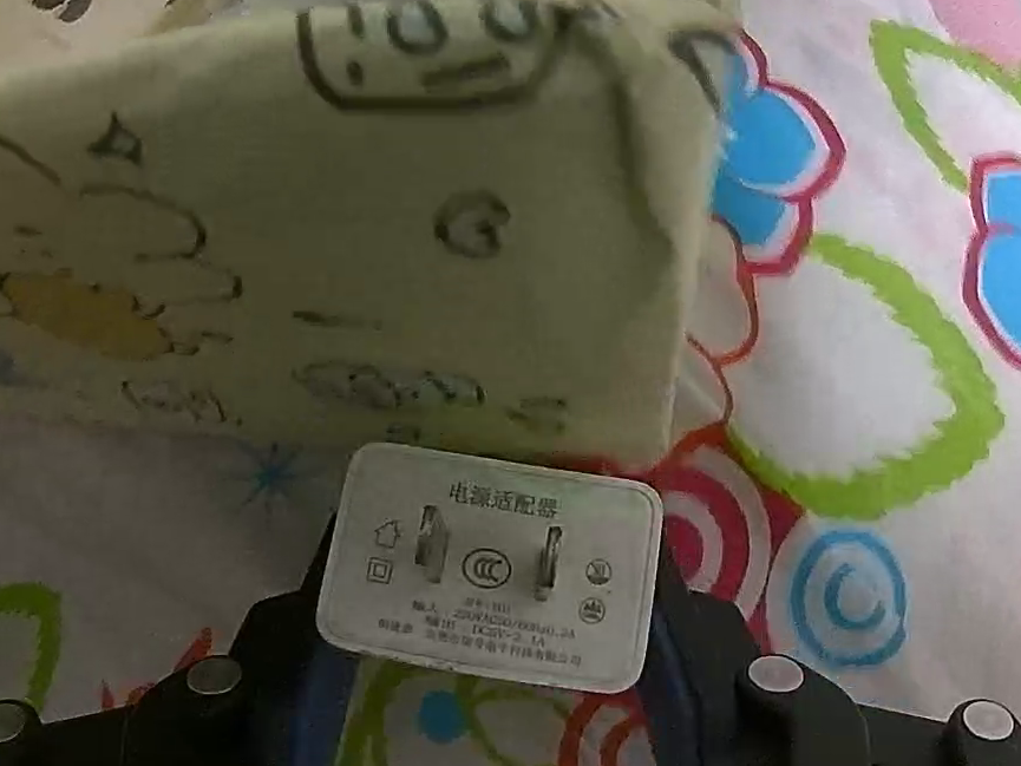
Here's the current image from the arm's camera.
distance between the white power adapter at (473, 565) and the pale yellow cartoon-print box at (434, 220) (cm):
5
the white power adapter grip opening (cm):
3
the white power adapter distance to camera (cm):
8
